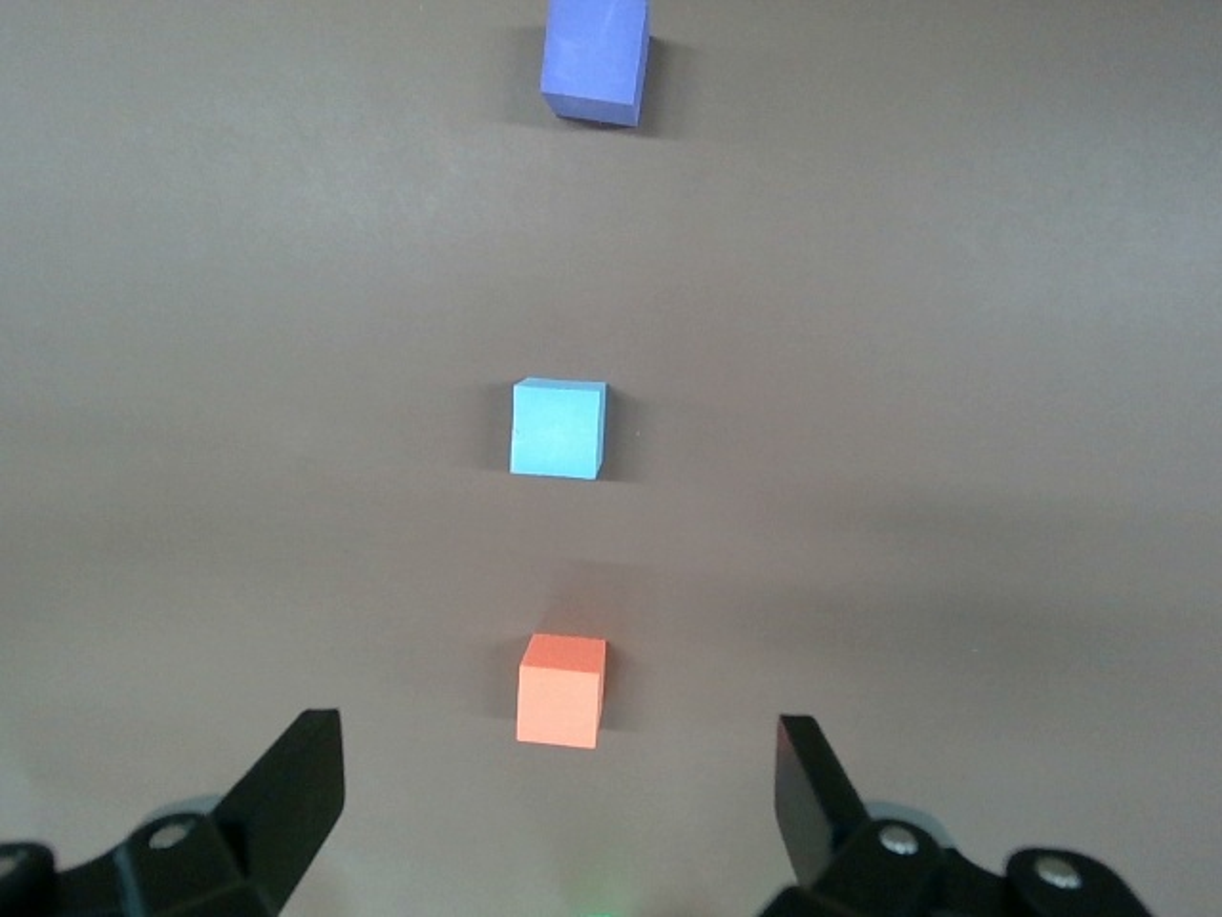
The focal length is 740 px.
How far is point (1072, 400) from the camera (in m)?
0.534
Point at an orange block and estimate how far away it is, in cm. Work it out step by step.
Position in the image: (562, 688)
Edges: (555, 746), (565, 636)
Apparent size = √((565 - 555)² + (746 - 636)²) = 110 px
Actual size ≈ 8.3 cm
Depth = focal length · actual size / apparent size = 740 · 8.3 / 110 = 55.8 cm
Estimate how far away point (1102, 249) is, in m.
0.510
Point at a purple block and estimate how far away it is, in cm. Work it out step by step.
Position in the image: (594, 58)
Edges: (542, 55), (645, 65)
Apparent size = √((645 - 542)² + (65 - 55)²) = 103 px
Actual size ≈ 6.3 cm
Depth = focal length · actual size / apparent size = 740 · 6.3 / 103 = 45.3 cm
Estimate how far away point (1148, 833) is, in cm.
60.4
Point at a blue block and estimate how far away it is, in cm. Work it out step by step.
Position in the image: (558, 426)
Edges: (555, 476), (561, 381)
Apparent size = √((561 - 555)² + (476 - 381)²) = 95 px
Actual size ≈ 6.4 cm
Depth = focal length · actual size / apparent size = 740 · 6.4 / 95 = 49.9 cm
